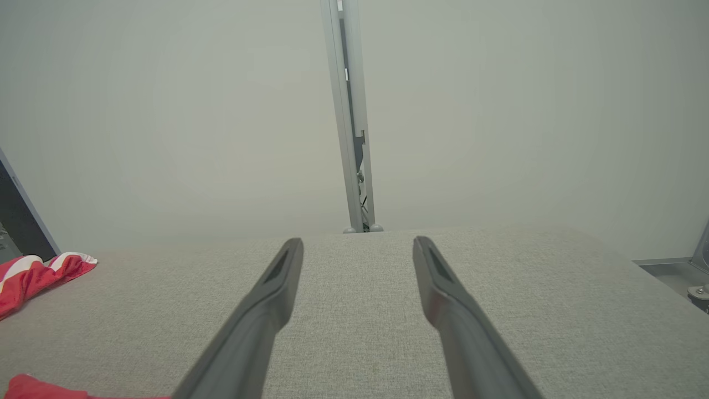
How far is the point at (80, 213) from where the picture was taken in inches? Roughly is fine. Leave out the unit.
31
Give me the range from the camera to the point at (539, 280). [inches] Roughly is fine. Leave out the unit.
12
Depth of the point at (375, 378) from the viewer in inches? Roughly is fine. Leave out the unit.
8
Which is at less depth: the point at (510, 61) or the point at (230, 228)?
point at (510, 61)
